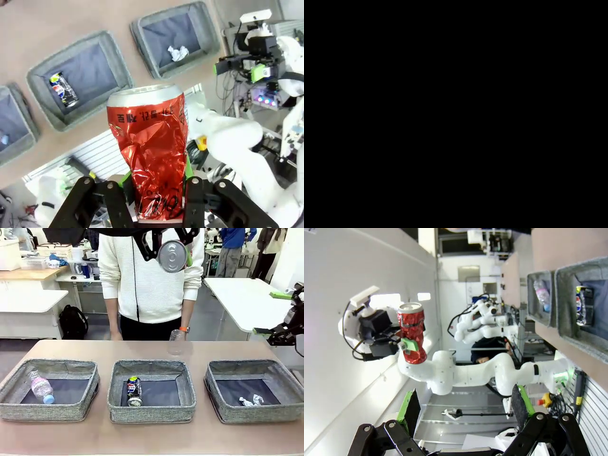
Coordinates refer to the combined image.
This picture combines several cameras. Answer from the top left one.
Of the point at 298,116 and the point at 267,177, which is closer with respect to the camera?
the point at 267,177

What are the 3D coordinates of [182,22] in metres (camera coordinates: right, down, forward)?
(0.112, -0.361, 0.586)

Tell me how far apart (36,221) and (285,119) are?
297.9cm

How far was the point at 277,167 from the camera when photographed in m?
2.223

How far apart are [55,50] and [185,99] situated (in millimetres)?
623

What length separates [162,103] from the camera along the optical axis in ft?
0.313

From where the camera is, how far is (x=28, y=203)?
1368mm

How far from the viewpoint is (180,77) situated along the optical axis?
0.660 meters

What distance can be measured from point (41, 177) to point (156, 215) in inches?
32.20

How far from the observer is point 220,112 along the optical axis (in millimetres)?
2017

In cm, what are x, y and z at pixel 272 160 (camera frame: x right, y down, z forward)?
(196.1, 71.3, 228.9)

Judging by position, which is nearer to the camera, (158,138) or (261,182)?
(158,138)

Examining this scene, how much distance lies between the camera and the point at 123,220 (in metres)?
0.079

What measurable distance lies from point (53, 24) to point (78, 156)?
22.61 inches

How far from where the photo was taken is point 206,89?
5.994ft

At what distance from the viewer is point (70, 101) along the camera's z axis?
0.484 m
